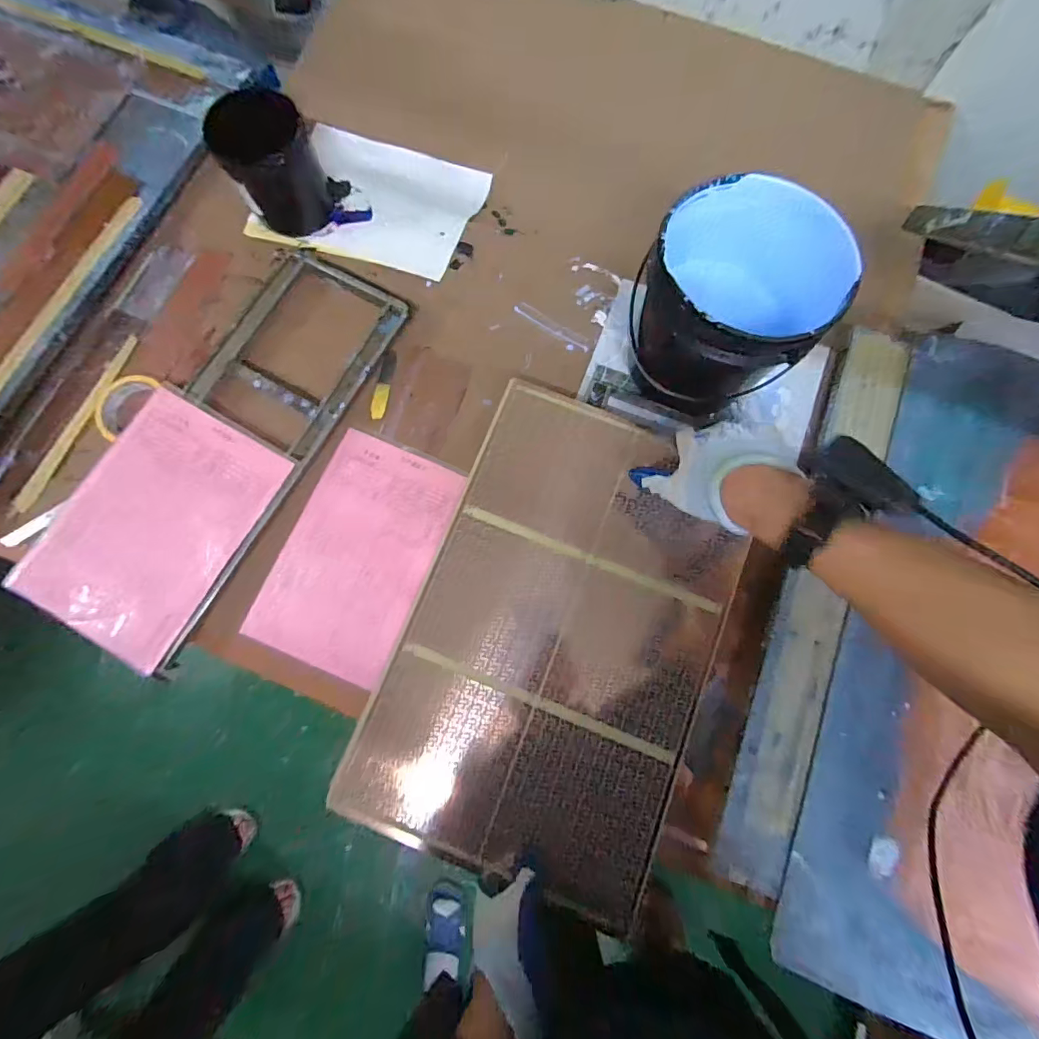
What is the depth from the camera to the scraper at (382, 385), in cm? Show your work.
Edge pixels: (390, 349), (375, 421)
Actual size across the line of sight ≈ 10.1 cm
Apparent size = √((390 − 375)² + (421 − 349)²) = 74 px
Focal length ≈ 450 px
Depth = focal length × actual size / apparent size = 450 × 10.1 / 74 = 61.4 cm
